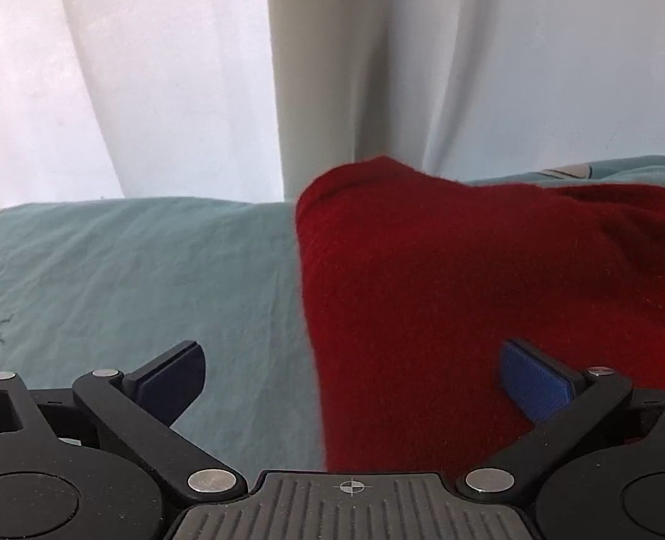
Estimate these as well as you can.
Q1. Where in the image do you see a teal bedsheet, and how far from the camera (in inches)? If something is missing from the image, reply 'unknown'.
A1. (97, 292), 13.1 inches

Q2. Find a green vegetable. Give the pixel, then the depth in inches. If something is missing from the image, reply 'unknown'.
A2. unknown

Q3. Point to the dark red knitted garment, then give the depth in inches. If something is missing from the image, reply 'unknown'.
A3. (475, 292), 7.4 inches

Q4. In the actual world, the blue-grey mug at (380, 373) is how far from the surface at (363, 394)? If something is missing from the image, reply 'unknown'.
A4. unknown

